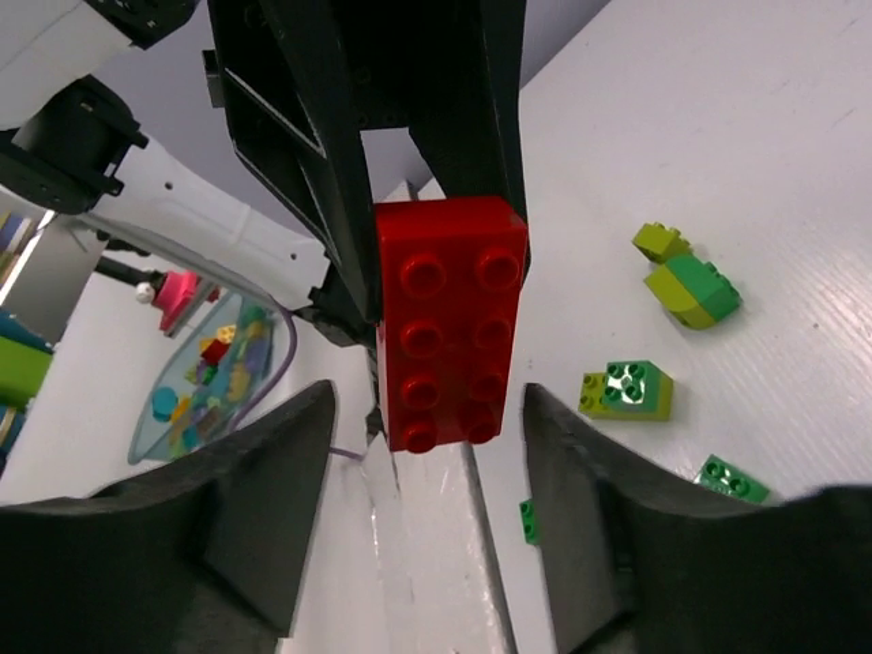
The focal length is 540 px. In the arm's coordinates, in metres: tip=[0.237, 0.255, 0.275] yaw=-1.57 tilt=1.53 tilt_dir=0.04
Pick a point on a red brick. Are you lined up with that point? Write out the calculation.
Red brick: at (450, 320)
Going straight down, the gripper lands at: (755, 558)
Gap right in the image ≈ 0.029 m (as if seen from straight overhead; perspective puts the point's pixel left of the landing spot)
Gap up in the image ≈ -0.002 m
Image right, in the arm's axes = (cos(yaw), sin(yaw)) = (cos(-1.57), sin(-1.57)) = (0.001, -1.000)
Image up, in the arm's axes = (-sin(yaw), cos(yaw)) = (1.000, 0.001)
Move = gap right × image right + gap up × image up = 0.029 × (0.001, -1.000) + (-0.002) × (1.000, 0.001) = (-0.002, -0.029) m
New position = tip + move = (0.237, 0.255) + (-0.002, -0.029) = (0.235, 0.226) m
Length of the move = √((-0.002)² + (-0.029)²) = 0.029 m
Lined up (within 0.02 m)? 0.029 ≥ 0.02, so no
